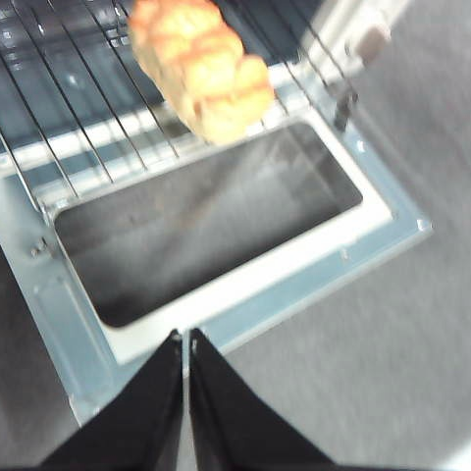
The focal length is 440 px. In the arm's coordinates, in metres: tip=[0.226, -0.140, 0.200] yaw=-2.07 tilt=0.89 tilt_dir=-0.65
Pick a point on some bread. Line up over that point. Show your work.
Bread: at (215, 85)
Where the gripper would land: (136, 414)
Error right in the image ≈ 0.027 m
Error up in the image ≈ 0.165 m
Image right, in the arm's axes = (cos(yaw), sin(yaw)) = (cos(-2.07), sin(-2.07)) = (-0.479, -0.878)
Image up, in the arm's axes = (-sin(yaw), cos(yaw)) = (0.878, -0.479)
Move = error right · image right + error up · image up = 0.027 · (-0.479, -0.878) + 0.165 · (0.878, -0.479) = (0.132, -0.103) m
Target = tip + move = (0.226, -0.140) + (0.132, -0.103) = (0.358, -0.243) m
Length of the move = √(0.132² + (-0.103)²) = 0.167 m
Lined up before moving (within 0.02 m)? 0.167 ≥ 0.02, so no
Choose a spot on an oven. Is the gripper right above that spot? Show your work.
Oven: at (138, 231)
Where the gripper would land: (136, 414)
Error right in the image ≈ -0.006 m
Error up in the image ≈ 0.129 m
Image right, in the arm's axes = (cos(yaw), sin(yaw)) = (cos(-2.07), sin(-2.07)) = (-0.479, -0.878)
Image up, in the arm's axes = (-sin(yaw), cos(yaw)) = (0.878, -0.479)
Move = error right · image right + error up · image up = -0.006 · (-0.479, -0.878) + 0.129 · (0.878, -0.479) = (0.116, -0.057) m
Target = tip + move = (0.226, -0.140) + (0.116, -0.057) = (0.342, -0.197) m
Length of the move = √(0.116² + (-0.057)²) = 0.129 m
Lined up (within 0.02 m)? 0.129 ≥ 0.02, so no
